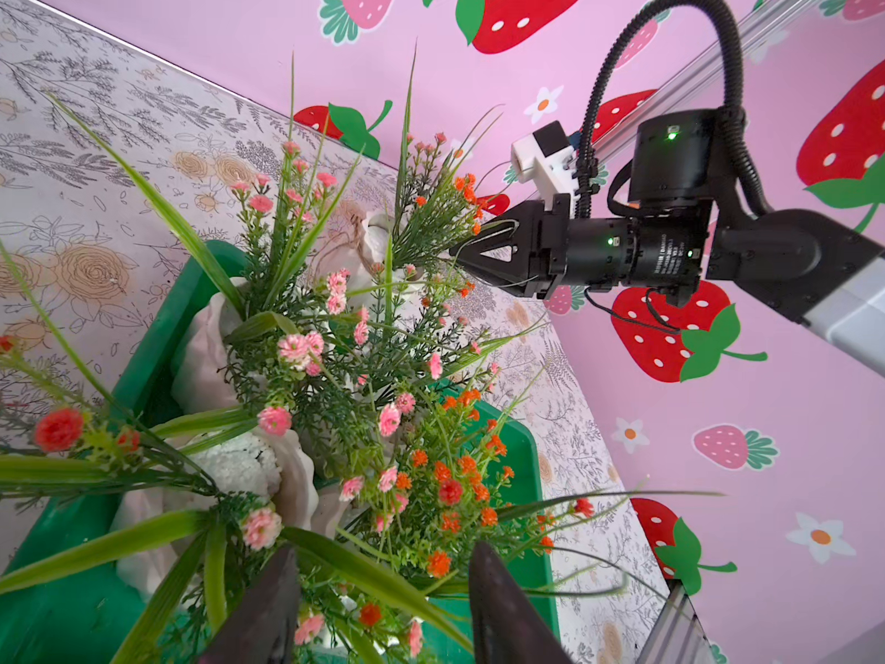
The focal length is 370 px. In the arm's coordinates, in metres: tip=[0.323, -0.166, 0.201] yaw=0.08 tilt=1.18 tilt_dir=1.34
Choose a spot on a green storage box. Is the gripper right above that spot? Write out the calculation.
Green storage box: at (67, 621)
Going straight down, the gripper lands at: (198, 592)
Error right in the image ≈ -0.058 m
Error up in the image ≈ -0.013 m
Image right, in the arm's axes = (cos(yaw), sin(yaw)) = (cos(0.08), sin(0.08)) = (0.997, 0.080)
Image up, in the arm's axes = (-sin(yaw), cos(yaw)) = (-0.080, 0.997)
Move = error right × image right + error up × image up = -0.058 × (0.997, 0.080) + (-0.013) × (-0.080, 0.997) = (-0.057, -0.018) m
New position = tip + move = (0.323, -0.166) + (-0.057, -0.018) = (0.266, -0.184) m
Length of the move = √((-0.057)² + (-0.018)²) = 0.060 m
Lined up (within 0.02 m)? 0.060 ≥ 0.02, so no
